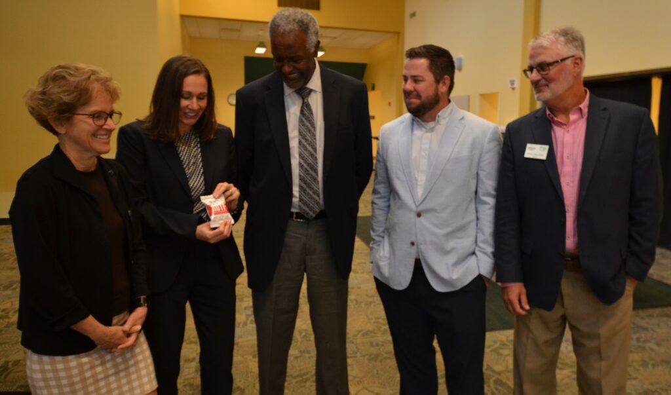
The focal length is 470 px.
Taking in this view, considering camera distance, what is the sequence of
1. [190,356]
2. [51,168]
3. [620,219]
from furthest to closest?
[190,356] → [620,219] → [51,168]

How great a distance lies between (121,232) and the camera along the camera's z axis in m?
1.66

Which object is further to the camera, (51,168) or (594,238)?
(594,238)

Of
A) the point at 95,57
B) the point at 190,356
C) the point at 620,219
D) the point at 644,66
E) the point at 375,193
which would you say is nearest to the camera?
the point at 620,219

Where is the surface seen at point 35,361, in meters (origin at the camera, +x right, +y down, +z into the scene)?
(-0.96, 0.53, 1.50)

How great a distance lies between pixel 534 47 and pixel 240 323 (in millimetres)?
2843

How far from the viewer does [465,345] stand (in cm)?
191

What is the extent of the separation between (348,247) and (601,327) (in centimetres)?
105

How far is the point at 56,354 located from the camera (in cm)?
151

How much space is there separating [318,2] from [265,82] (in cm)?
1061

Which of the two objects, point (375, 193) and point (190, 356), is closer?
point (375, 193)

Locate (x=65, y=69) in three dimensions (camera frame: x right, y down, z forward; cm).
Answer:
(-86, -41, 150)

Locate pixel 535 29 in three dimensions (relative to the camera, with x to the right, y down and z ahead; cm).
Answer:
(315, -265, 739)

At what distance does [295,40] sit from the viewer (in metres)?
1.84

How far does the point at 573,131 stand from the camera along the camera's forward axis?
183 centimetres

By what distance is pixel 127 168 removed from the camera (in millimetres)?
1830

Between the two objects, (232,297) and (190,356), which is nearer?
(232,297)

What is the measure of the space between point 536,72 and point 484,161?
1.28 ft

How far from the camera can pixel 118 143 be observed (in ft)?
6.11

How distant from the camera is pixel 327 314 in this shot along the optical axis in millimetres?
2098

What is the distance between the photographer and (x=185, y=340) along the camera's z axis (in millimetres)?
3289

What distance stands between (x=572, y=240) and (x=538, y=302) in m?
0.28

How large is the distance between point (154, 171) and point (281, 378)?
1.06 m
